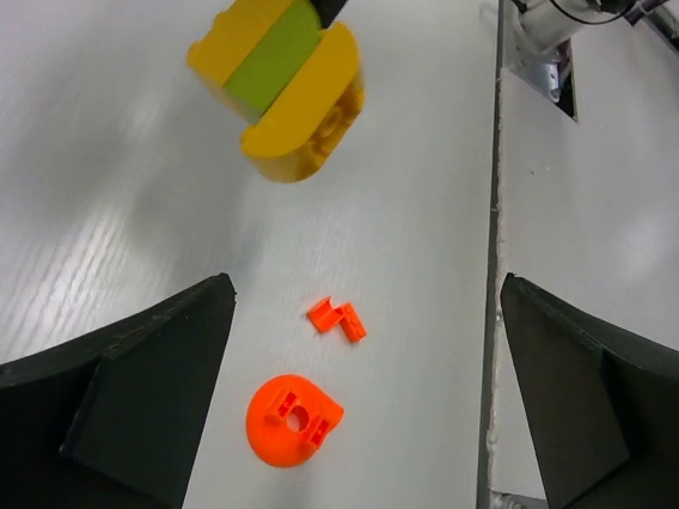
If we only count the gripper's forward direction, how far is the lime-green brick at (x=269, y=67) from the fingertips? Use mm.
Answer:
76 mm
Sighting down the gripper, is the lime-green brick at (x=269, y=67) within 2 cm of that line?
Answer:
no
